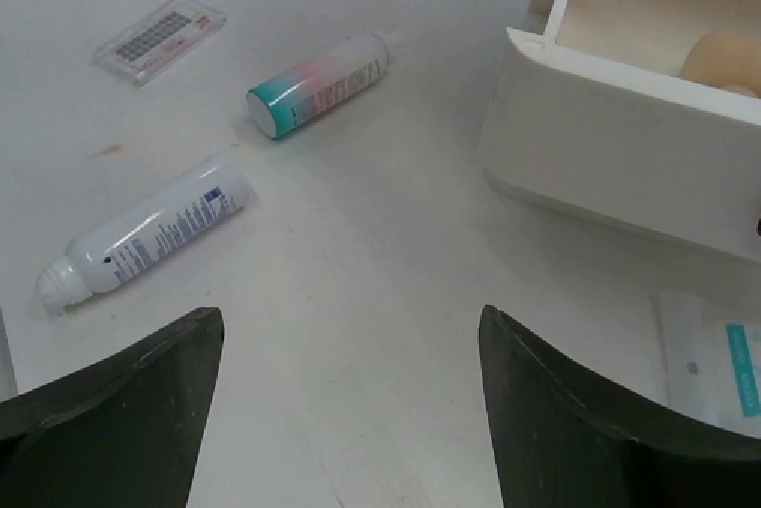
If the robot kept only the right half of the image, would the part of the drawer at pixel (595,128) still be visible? yes
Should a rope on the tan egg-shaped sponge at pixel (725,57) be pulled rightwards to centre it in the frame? no
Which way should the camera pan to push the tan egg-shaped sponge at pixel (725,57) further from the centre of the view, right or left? left
